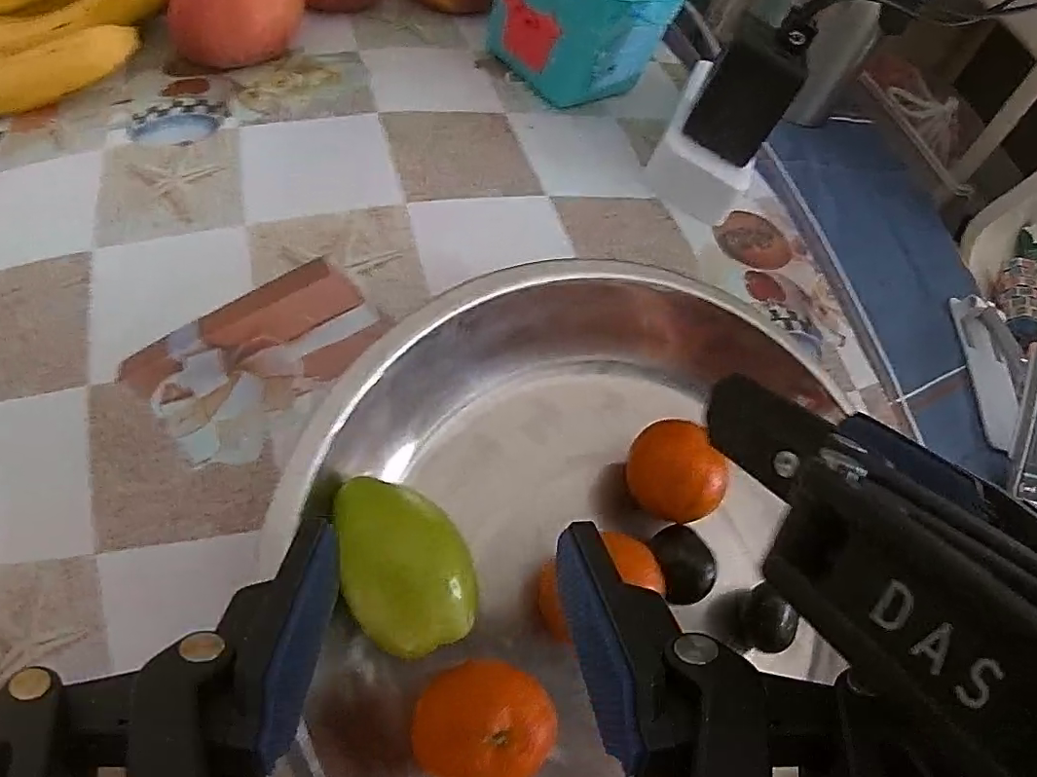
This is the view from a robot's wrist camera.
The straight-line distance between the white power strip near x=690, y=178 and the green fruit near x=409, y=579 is 23 centimeters.
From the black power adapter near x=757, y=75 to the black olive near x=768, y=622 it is 22 centimeters.
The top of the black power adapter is 9 centimeters above the table.
